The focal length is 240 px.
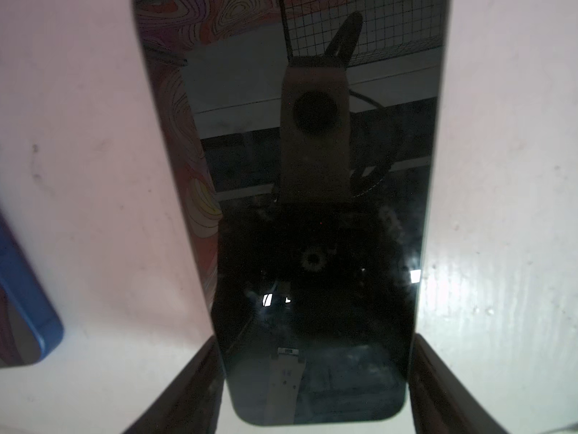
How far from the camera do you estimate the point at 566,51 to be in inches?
2.23

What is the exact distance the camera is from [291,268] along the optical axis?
0.252ft

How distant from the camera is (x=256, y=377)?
0.09m

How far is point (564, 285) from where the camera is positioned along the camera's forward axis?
7.9cm

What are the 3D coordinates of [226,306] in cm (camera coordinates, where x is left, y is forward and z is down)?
(2.0, 8.3, 2.8)

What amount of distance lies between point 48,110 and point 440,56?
0.11m

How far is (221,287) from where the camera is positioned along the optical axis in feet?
0.27

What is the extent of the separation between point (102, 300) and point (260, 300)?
6.1cm

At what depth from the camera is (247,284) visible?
0.262ft

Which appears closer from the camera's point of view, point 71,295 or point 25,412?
point 71,295

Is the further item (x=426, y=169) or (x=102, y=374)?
(x=102, y=374)

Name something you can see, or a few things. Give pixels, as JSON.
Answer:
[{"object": "black phone", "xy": [320, 225]}]

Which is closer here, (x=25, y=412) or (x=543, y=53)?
(x=543, y=53)

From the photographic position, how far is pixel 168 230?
84 mm

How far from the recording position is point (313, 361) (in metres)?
0.09

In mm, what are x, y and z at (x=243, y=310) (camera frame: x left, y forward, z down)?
(15, 83, 29)

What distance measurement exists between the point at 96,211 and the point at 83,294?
0.03 metres

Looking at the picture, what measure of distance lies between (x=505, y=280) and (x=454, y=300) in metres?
0.02
